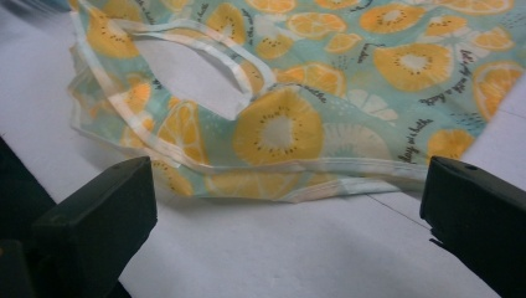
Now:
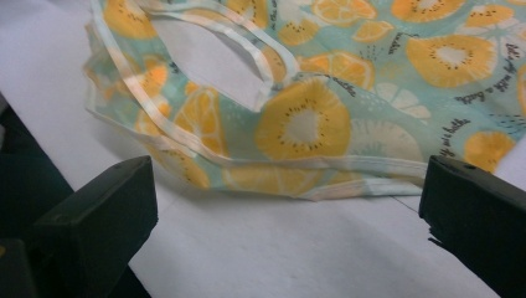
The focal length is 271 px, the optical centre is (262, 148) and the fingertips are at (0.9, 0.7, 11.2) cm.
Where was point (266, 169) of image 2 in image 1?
[246, 175]
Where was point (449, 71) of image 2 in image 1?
[412, 76]
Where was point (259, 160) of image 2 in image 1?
[239, 166]
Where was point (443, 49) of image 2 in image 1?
[406, 56]
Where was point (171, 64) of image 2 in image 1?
[154, 81]
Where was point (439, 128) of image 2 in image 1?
[406, 128]
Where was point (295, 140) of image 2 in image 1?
[271, 146]
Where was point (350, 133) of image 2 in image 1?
[323, 136]
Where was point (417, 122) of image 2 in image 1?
[384, 123]
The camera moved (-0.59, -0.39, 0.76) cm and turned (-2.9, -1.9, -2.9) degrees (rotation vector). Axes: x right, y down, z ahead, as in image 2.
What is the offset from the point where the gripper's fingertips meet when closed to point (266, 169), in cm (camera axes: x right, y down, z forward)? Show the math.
Match in image 1: (246, 175)
Lens distortion: small
With the camera's turn undone = (246, 175) rotated by (2.9, 1.9, 2.9) degrees = (254, 161)
Parallax in x = 254 - 266 = -12 px
Pixels from centre = 254 - 262 = -8 px
Depth = (focal length * move right - pixels from centre * move ahead) / parallax = (271 * (-0.59) - (-8) * 0.76) / (-12) = (-159.89 - (-6.08)) / (-12) = -153.81 / (-12) = 12.8 cm
Right of the camera = (x - centre x) * depth / focal length = (266 - 262) * 12.8 / 271 = 0.2 cm
Down from the camera = (y - centre y) * depth / focal length = (169 - 148) * 12.8 / 271 = 1.0 cm
Offset = (right, down, depth) - fingertips = (0.2, 1.0, 12.8) - (0.9, 0.7, 11.2) = (-0.7, 0.3, 1.6) cm
Between the fingers? maybe
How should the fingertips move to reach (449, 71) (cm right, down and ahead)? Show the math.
Match in image 1: (412, 76)
Lens distortion: small
With the camera's turn undone = (412, 76) rotated by (2.9, 1.9, 2.9) degrees = (430, 68)
Parallax in x = 430 - 449 = -19 px
Pixels from centre = 430 - 262 = 168 px
Depth = (focal length * move right - pixels from centre * move ahead) / parallax = (271 * (-0.59) - 168 * 0.76) / (-19) = (-159.89 - 127.68) / (-19) = -287.57 / (-19) = 15.1 cm
Right of the camera = (x - centre x) * depth / focal length = (449 - 262) * 15.1 / 271 = 10.4 cm
Down from the camera = (y - centre y) * depth / focal length = (71 - 148) * 15.1 / 271 = -4.3 cm
Offset = (right, down, depth) - fingertips = (10.4, -4.3, 15.1) - (0.9, 0.7, 11.2) = (9.5, -5.0, 3.9) cm
Between the fingers? no
